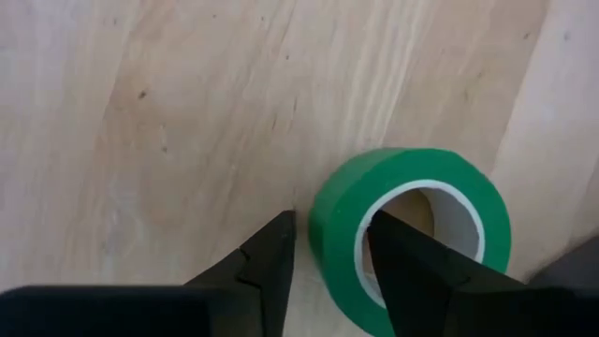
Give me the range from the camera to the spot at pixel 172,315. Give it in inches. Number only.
1.4
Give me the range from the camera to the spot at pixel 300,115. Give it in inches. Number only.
4.2
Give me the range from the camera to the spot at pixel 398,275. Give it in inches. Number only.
3.1
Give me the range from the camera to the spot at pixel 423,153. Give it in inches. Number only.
3.5
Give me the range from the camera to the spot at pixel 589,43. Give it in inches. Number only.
4.8
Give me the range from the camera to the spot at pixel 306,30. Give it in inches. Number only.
4.1
